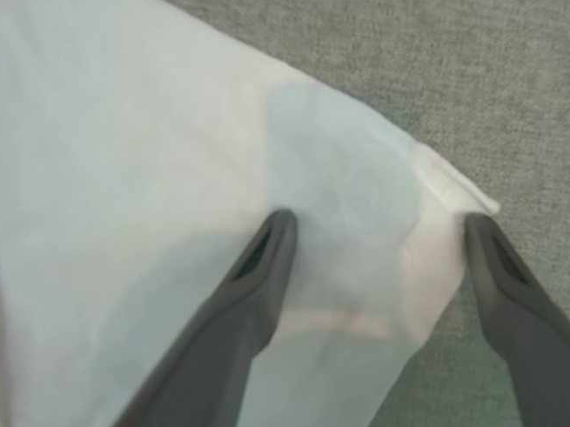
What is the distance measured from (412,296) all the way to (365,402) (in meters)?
0.030

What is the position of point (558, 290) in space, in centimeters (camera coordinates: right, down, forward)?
(6.6, 1.9, 9.5)

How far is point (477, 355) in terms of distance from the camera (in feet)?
0.327

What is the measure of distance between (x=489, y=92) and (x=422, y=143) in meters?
0.020

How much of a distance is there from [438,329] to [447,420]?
0.024m

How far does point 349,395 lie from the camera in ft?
0.353

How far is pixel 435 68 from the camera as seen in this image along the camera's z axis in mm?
93

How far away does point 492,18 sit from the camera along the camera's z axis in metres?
0.089

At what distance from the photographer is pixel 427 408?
10.4 centimetres

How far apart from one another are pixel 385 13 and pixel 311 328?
7.7 centimetres

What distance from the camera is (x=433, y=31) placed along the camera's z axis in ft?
0.303

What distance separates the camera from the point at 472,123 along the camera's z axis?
3.68 inches

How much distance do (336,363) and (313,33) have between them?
3.12 inches

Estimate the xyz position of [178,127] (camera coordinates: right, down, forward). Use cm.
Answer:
(-2.4, -2.0, 10.3)

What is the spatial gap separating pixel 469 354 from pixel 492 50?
73mm

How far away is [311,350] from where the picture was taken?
0.107 metres

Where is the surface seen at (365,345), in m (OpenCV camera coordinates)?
(0.020, 0.032, 0.105)

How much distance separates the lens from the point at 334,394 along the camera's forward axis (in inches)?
4.25
